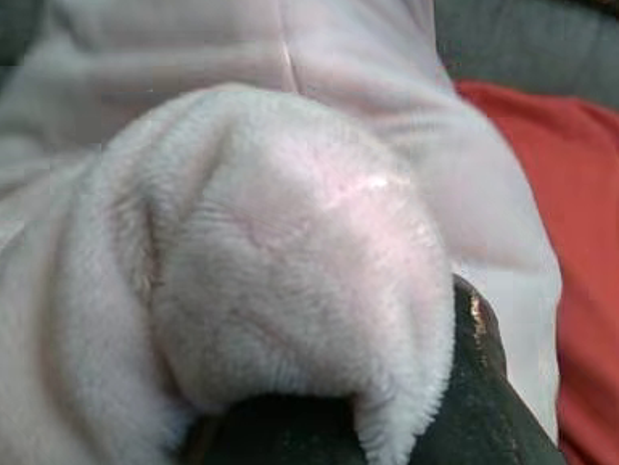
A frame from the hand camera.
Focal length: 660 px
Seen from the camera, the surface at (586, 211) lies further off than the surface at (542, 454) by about 73 cm.
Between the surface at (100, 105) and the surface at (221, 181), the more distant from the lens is the surface at (100, 105).
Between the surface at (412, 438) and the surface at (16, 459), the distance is 4 cm.
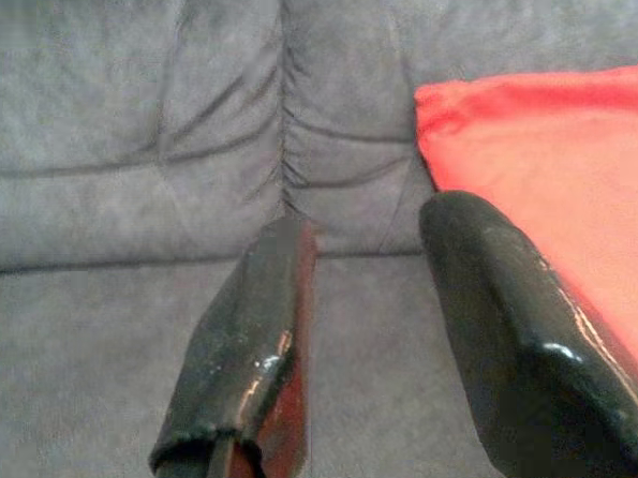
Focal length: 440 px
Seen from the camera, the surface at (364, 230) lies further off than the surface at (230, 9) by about 8 cm.
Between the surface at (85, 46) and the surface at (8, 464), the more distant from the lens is the surface at (85, 46).
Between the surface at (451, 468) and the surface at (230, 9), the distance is 46 cm.
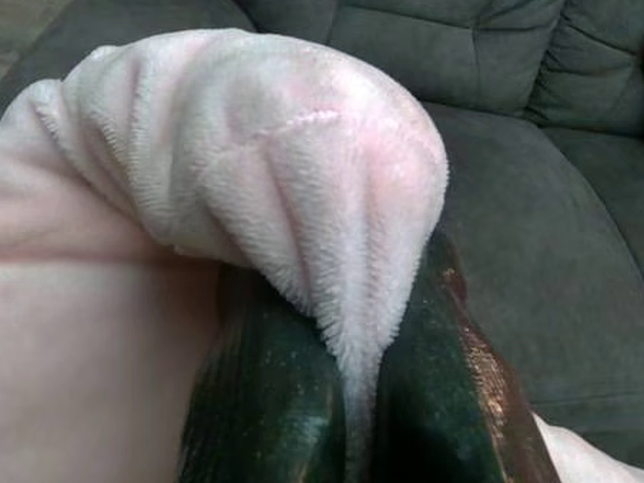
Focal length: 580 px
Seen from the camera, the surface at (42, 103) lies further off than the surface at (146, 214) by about 2 cm.
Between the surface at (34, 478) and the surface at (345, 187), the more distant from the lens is the surface at (34, 478).
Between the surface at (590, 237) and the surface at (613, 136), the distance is 36 cm.
